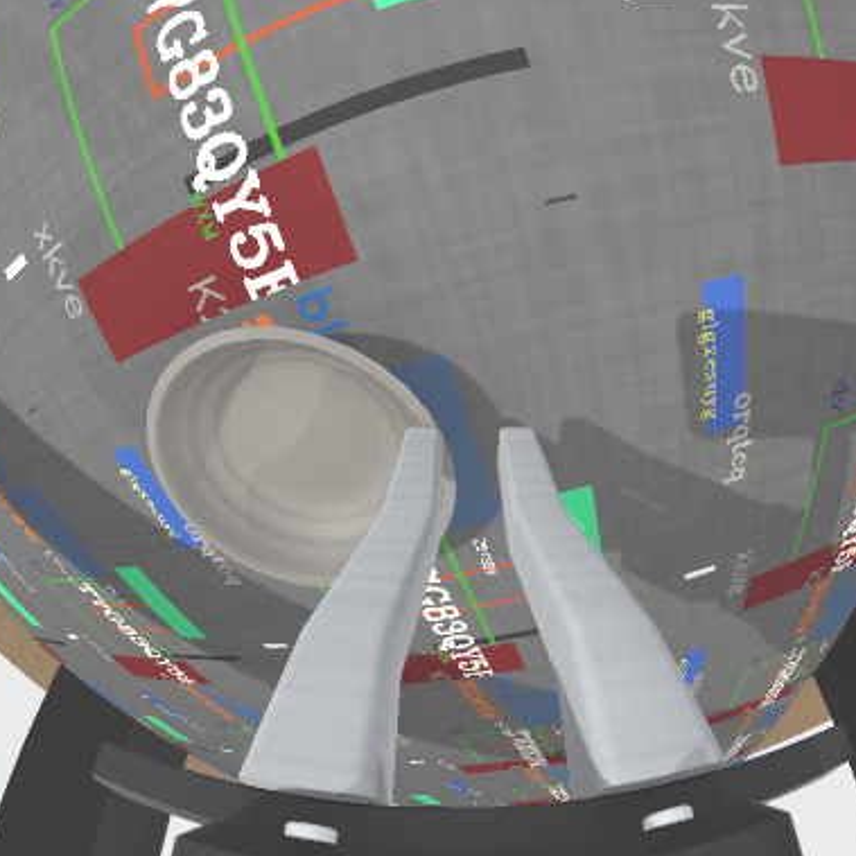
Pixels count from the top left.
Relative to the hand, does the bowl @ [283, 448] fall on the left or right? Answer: left
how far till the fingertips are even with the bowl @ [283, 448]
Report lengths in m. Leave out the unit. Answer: 0.024
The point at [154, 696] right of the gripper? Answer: no
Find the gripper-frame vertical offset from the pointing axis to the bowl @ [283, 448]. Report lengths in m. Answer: 0.016 down
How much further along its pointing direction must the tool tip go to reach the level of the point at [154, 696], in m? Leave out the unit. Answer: 0.035
